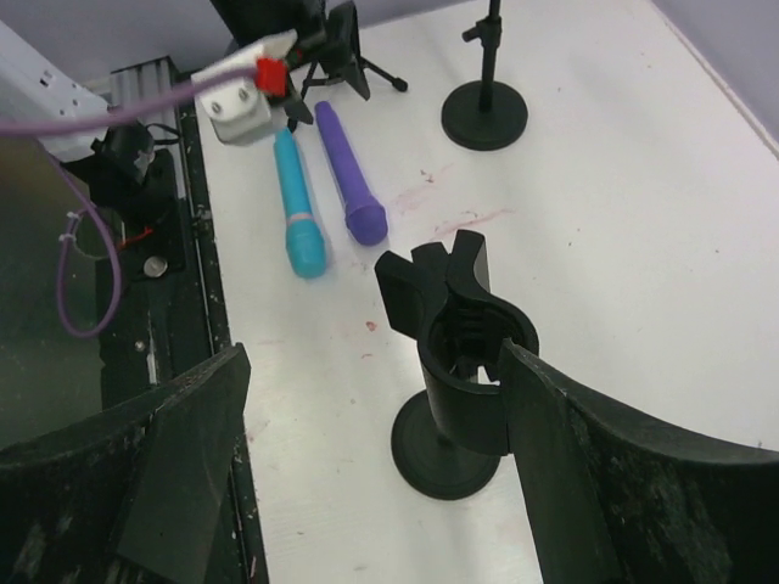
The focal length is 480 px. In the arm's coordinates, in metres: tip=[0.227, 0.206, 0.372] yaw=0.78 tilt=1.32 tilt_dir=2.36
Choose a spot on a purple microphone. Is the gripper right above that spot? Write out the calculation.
Purple microphone: at (366, 215)
Going straight down, the gripper lands at: (407, 471)
Gap right in the image ≈ -0.039 m
Gap up in the image ≈ 0.272 m
Image right, in the arm's axes = (cos(yaw), sin(yaw)) = (cos(0.78), sin(0.78)) = (0.711, 0.703)
Image up, in the arm's axes = (-sin(yaw), cos(yaw)) = (-0.703, 0.711)
Move = gap right × image right + gap up × image up = -0.039 × (0.711, 0.703) + 0.272 × (-0.703, 0.711) = (-0.219, 0.166) m
Goal = tip + move = (0.227, 0.206) + (-0.219, 0.166) = (0.008, 0.372) m
Distance to move = √((-0.219)² + 0.166²) = 0.275 m
Lined up (within 0.02 m)? 0.275 ≥ 0.02, so no
